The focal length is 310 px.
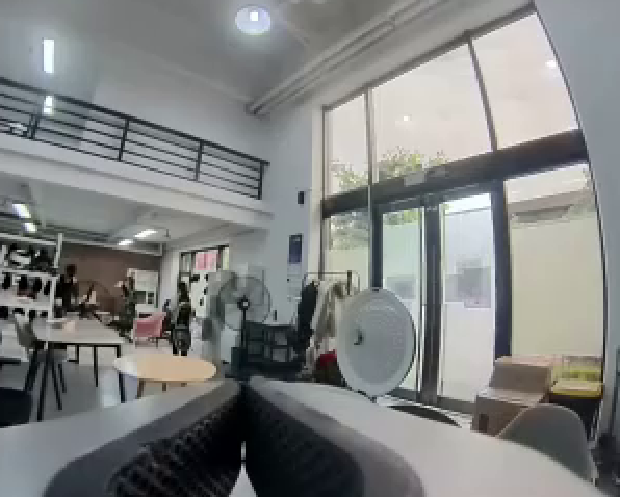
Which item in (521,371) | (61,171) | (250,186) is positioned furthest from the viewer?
(250,186)

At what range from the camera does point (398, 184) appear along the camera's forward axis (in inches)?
182.34

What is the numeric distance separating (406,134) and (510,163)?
5.552ft

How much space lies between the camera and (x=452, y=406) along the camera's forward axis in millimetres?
3609

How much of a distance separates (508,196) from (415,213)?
4.176ft

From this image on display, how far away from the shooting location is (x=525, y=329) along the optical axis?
10.516ft

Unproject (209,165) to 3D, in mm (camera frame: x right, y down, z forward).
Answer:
(-1958, -1648, 5872)

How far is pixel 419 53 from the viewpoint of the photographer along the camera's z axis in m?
4.50

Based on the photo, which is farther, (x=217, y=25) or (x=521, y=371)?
(x=217, y=25)

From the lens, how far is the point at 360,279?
5.00 meters

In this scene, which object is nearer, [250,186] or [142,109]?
[142,109]

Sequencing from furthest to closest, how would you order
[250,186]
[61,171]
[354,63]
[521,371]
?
1. [250,186]
2. [354,63]
3. [61,171]
4. [521,371]

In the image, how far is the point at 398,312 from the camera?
82.5 centimetres

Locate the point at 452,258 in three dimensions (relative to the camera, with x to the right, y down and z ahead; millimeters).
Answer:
(1802, 139, 3973)

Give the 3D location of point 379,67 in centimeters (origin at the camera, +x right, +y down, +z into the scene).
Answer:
(125.6, -298.1, 488.8)

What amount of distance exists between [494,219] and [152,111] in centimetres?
591.0

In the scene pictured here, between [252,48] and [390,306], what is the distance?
6.38 m

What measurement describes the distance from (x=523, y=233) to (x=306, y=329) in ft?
10.55

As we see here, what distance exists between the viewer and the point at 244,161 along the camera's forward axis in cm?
651.0

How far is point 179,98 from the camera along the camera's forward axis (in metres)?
5.66

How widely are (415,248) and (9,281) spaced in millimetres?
6654

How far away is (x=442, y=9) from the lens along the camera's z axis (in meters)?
3.80
